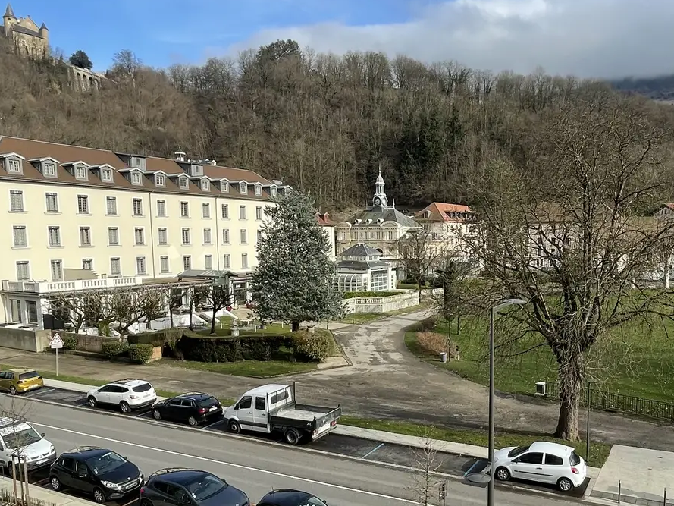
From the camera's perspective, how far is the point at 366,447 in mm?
25824

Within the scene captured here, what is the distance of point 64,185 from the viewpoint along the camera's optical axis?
5739 cm

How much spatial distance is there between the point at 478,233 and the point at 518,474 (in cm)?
1055

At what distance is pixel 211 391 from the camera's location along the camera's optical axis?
36.8m

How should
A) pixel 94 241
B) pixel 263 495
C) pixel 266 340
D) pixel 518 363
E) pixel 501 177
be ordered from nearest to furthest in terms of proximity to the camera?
pixel 263 495
pixel 501 177
pixel 518 363
pixel 266 340
pixel 94 241

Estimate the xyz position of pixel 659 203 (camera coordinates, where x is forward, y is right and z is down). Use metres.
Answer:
(23.86, 13.69, -2.10)

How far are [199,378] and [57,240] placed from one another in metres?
24.3

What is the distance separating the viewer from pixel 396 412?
31344 mm

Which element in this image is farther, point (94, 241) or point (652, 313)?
point (94, 241)

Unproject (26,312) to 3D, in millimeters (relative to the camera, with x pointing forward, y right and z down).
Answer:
(53542, -24600, 5152)

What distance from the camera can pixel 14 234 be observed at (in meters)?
54.4

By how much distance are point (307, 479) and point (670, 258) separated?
17458mm

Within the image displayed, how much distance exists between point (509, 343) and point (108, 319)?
34.4 m

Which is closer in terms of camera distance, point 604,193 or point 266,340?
point 604,193

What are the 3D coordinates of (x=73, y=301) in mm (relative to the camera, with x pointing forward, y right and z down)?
(51370, -20180, 4131)

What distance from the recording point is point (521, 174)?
28058mm

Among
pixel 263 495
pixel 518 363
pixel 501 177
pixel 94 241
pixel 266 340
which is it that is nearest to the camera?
pixel 263 495

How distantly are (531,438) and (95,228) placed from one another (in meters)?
47.0

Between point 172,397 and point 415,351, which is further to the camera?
point 415,351

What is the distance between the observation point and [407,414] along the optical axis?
101 ft

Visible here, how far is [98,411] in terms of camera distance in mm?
33375

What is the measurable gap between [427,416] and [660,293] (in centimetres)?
1316

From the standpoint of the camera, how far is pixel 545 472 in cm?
2041
